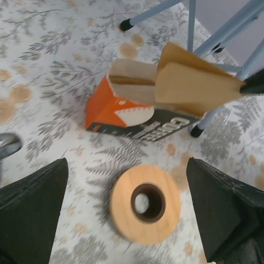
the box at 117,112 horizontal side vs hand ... left
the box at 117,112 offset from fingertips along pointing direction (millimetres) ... 144
